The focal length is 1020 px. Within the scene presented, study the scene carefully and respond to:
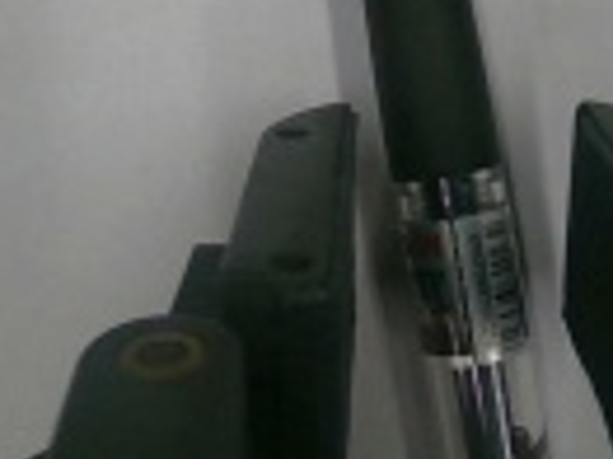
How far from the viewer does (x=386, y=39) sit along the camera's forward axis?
0.346 ft

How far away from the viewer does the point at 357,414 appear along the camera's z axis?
11.9cm

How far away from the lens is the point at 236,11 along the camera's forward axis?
112mm

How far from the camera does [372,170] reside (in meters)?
0.114

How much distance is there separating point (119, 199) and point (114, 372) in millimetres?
51

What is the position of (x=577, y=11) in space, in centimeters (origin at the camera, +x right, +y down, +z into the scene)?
(3.1, -2.5, 11.2)

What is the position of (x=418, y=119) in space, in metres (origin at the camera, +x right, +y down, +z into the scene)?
(0.012, -0.012, 0.105)

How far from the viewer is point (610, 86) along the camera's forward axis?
0.374 feet

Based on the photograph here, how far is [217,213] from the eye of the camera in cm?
11.5

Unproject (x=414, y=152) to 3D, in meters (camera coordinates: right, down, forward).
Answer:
(0.011, -0.008, 0.106)

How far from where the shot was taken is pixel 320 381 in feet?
0.232

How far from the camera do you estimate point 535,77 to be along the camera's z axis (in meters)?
0.113

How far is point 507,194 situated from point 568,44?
0.066 feet

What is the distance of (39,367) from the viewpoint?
4.61 inches
